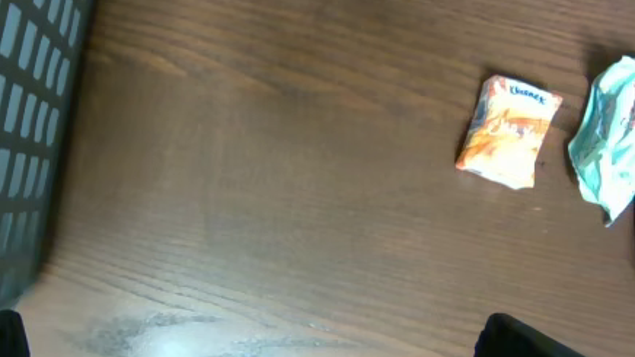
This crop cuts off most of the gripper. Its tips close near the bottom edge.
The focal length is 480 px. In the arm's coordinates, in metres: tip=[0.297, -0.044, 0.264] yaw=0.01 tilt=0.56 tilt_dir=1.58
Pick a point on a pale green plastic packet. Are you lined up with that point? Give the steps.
Pale green plastic packet: at (615, 143)
Spot straight below the gripper: (246, 254)
Gap right in the picture: about 0.259 m
Gap up in the picture: about 0.080 m
Picture right, in the arm's axes = (cos(yaw), sin(yaw)) = (cos(0.01), sin(0.01)) = (1.000, 0.010)
Picture up, in the arm's axes = (-sin(yaw), cos(yaw)) = (-0.010, 1.000)
Move = gap right * picture right + gap up * picture up = 0.259 * (1.000, 0.010) + 0.080 * (-0.010, 1.000) = (0.258, 0.083) m
Target = tip + move = (0.297, -0.044) + (0.258, 0.083) = (0.555, 0.039) m
Distance to move = sqrt(0.258^2 + 0.083^2) = 0.271 m
Lined up (within 0.02 m)? 0.271 >= 0.02, so no
